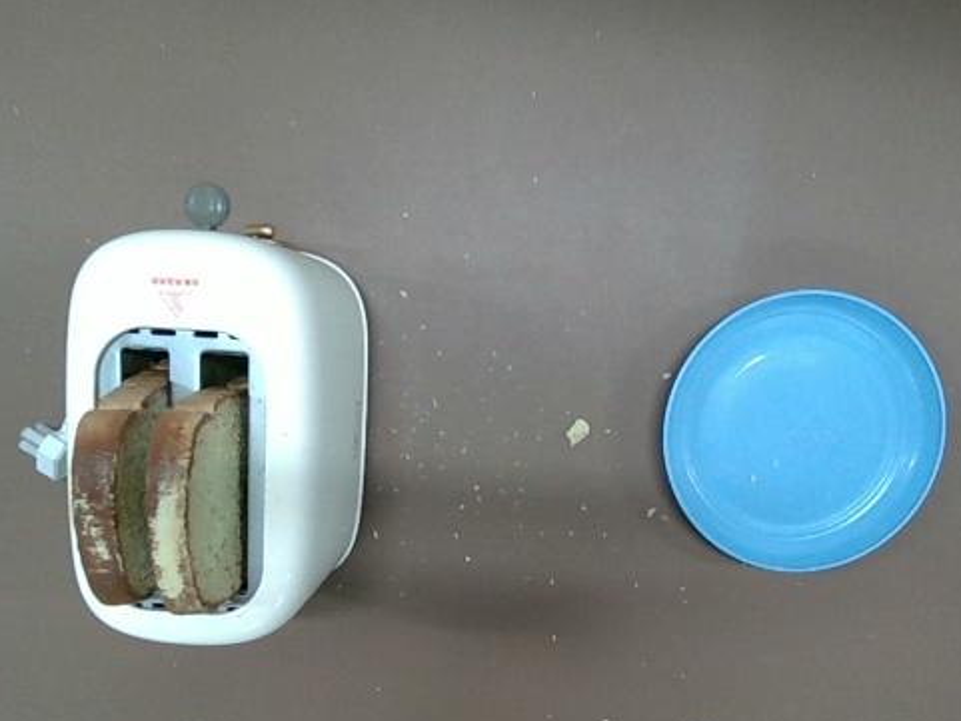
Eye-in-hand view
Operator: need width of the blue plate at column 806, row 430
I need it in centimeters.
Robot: 20.0 cm
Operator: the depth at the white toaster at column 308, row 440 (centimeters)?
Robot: 41.1 cm
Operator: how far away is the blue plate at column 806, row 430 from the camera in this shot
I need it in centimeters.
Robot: 55.4 cm
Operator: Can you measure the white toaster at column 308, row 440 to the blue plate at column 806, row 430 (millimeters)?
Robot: 351 mm
